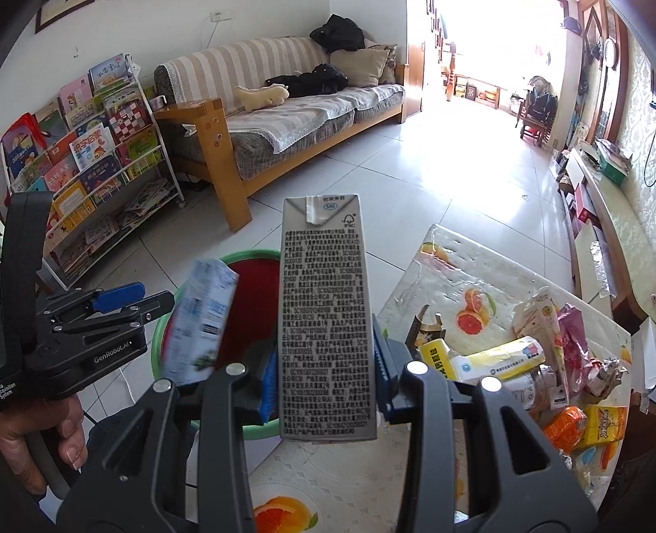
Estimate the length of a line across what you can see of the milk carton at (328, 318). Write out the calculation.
Physical span ≈ 3.5 cm
Opposite edges: (278, 320), (370, 317)
Span in the image = √((370 − 278)² + (320 − 317)²) = 92 px
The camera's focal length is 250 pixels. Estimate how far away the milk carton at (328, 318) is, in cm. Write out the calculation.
Distance = focal length × physical span / span in the image = 250 × 3.5 / 92 = 9.5 cm
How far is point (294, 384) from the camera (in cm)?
8.3
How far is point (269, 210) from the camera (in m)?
1.182
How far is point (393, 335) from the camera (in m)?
0.282
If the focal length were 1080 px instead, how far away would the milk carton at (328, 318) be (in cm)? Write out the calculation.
Distance = focal length × physical span / span in the image = 1080 × 3.5 / 92 = 41.1 cm
